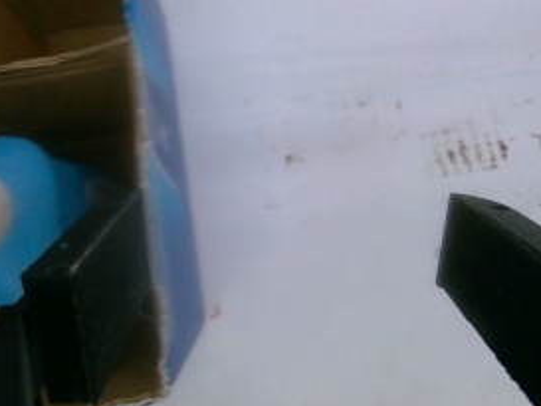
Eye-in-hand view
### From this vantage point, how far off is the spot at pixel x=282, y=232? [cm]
About 34.6 cm from the camera.

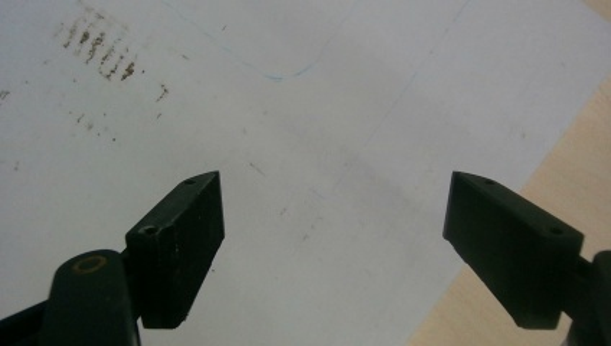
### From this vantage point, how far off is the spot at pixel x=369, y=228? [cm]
About 24.9 cm from the camera.

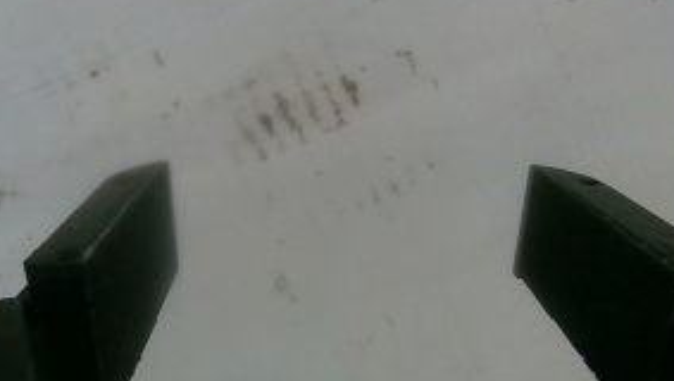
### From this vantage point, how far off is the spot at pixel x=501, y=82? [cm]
About 27.1 cm from the camera.

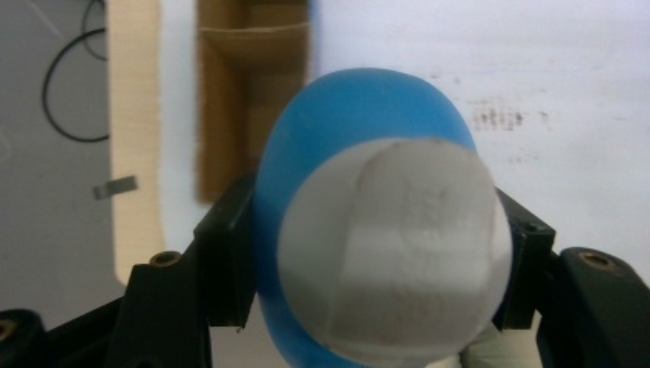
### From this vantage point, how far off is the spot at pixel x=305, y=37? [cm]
About 28.0 cm from the camera.

